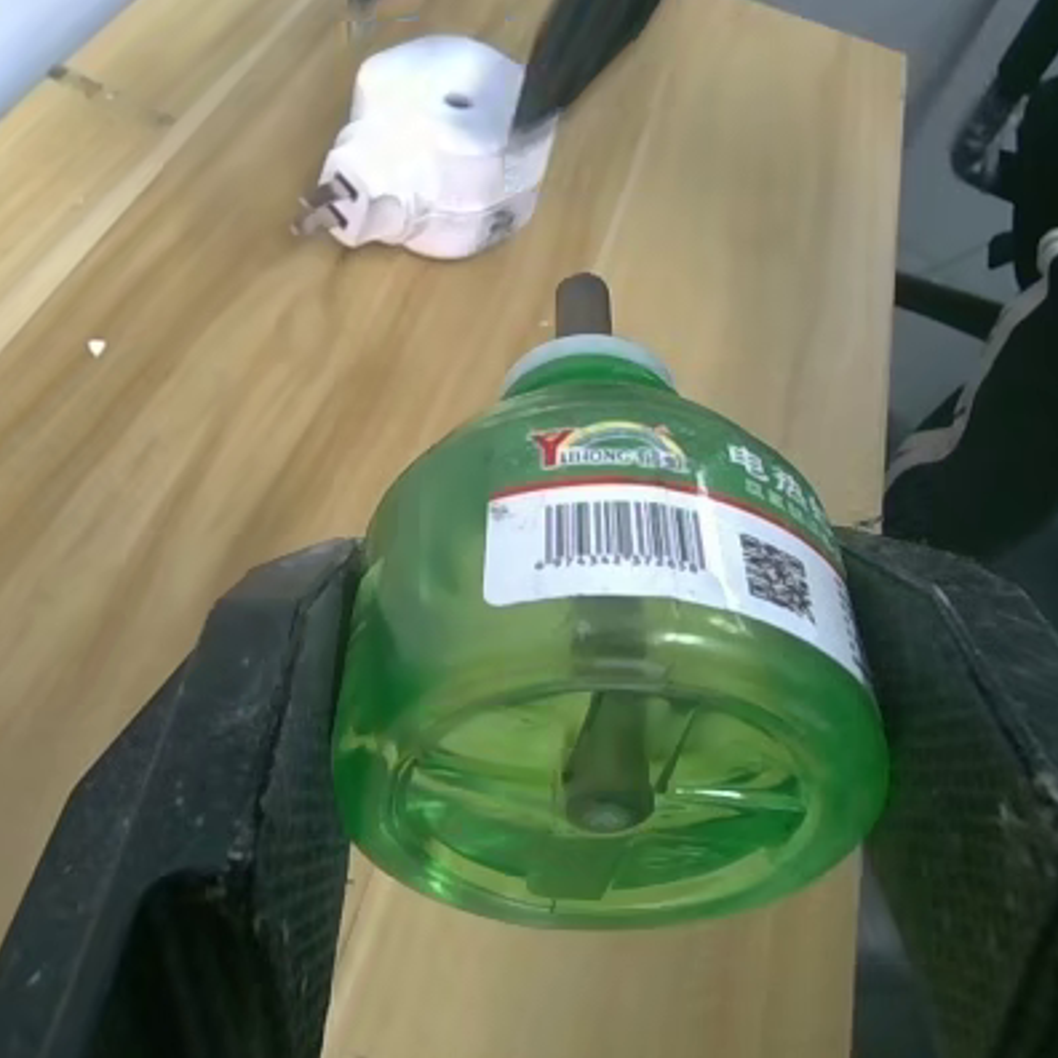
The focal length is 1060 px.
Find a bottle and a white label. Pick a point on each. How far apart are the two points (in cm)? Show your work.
Bottle: pixel (607, 725), depth ≈ 7.4 cm
White label: pixel (586, 538), depth ≈ 7.5 cm
Offset across the image ≈ 1.3 cm
Depth offset = 7.5 − 7.4 = 0.1 cm
Distance = √(offset across the image² + depth offset²) = √(1.3² + 0.1²) = 1.3 cm
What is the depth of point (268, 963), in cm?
6.2
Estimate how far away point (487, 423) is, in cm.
8.8
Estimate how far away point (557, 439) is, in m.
0.082
